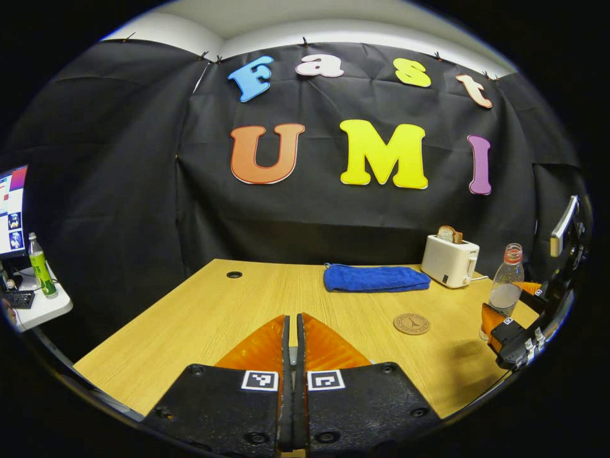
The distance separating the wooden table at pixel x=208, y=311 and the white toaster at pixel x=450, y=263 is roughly 71.0 cm.
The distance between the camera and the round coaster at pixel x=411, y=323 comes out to 36.9 cm.
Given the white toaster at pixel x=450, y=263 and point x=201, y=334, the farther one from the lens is the white toaster at pixel x=450, y=263.
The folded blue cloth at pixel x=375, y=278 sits 58.0 cm from the camera.
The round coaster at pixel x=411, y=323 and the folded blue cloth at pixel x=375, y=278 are 22.3 cm apart.
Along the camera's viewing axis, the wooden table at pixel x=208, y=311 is 39.4 cm out.
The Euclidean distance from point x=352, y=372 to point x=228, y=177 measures 82.4 cm.
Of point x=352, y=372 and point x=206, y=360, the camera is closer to point x=352, y=372.
